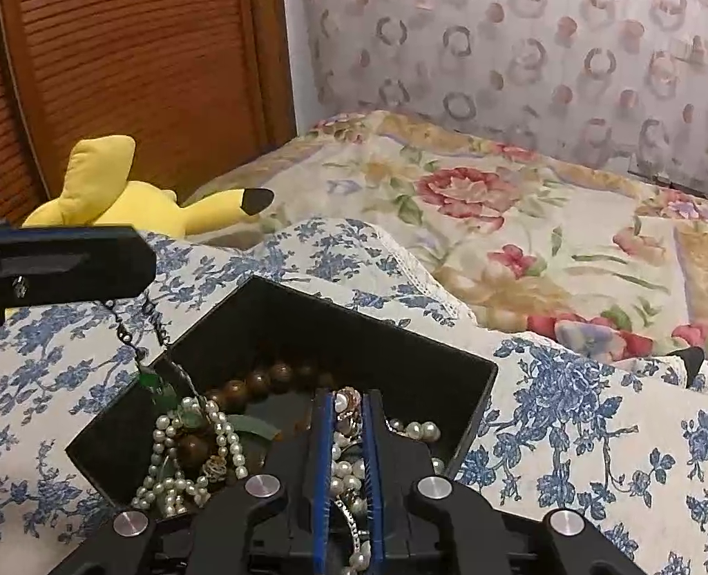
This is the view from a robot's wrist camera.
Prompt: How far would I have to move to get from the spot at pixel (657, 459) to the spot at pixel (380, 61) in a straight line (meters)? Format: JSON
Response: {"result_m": 2.10}

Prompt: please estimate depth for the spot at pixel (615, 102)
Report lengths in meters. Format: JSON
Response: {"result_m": 1.49}

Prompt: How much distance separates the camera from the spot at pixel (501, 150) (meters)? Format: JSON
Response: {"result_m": 1.21}

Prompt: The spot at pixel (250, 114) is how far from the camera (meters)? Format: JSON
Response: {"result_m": 1.20}

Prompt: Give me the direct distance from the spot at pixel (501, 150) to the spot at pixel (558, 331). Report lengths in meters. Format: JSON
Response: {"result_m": 0.80}

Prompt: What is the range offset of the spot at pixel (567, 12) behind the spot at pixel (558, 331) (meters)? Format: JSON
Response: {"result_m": 0.77}

